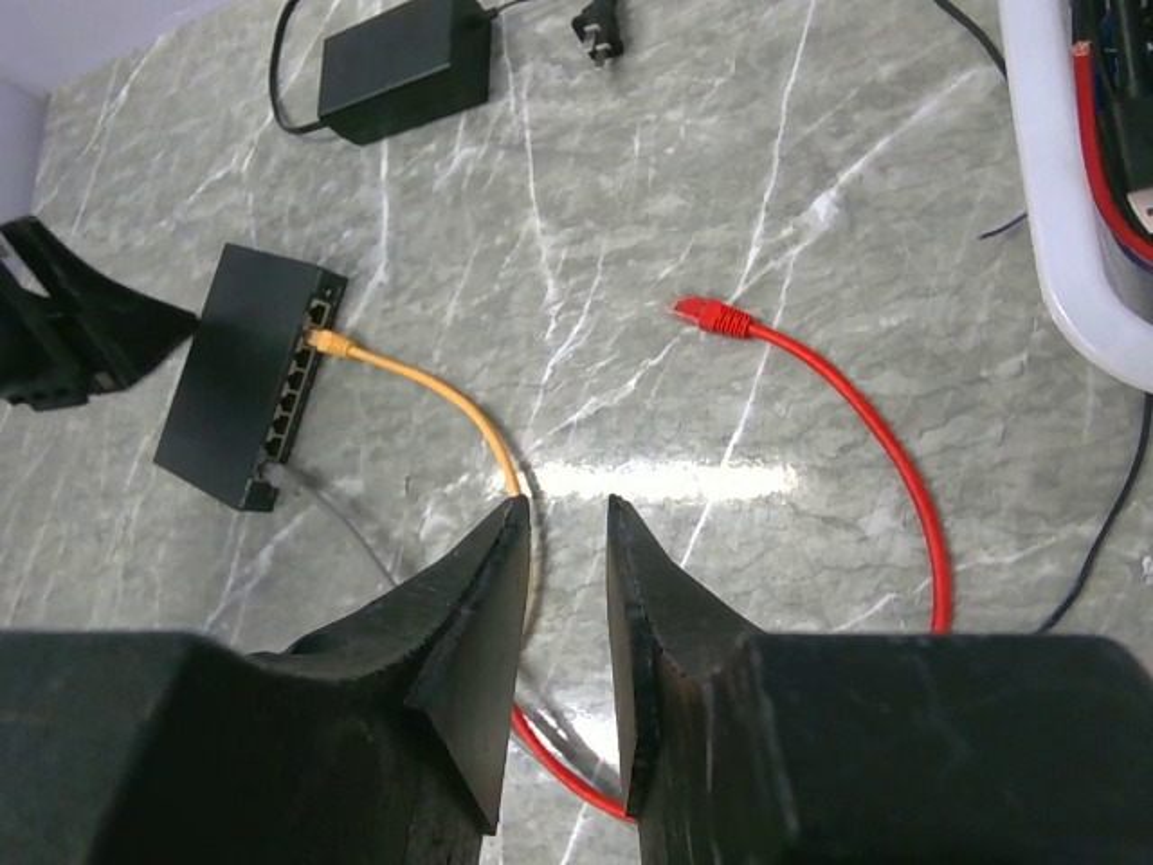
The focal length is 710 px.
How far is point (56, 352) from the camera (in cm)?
37.5
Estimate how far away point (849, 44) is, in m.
0.322
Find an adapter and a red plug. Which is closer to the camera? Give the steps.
Adapter: at (402, 71), depth ≈ 40.4 cm
Red plug: at (714, 316), depth ≈ 32.5 cm
Depths: 32.5 < 40.4
Closer to the camera: red plug
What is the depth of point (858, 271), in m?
0.304
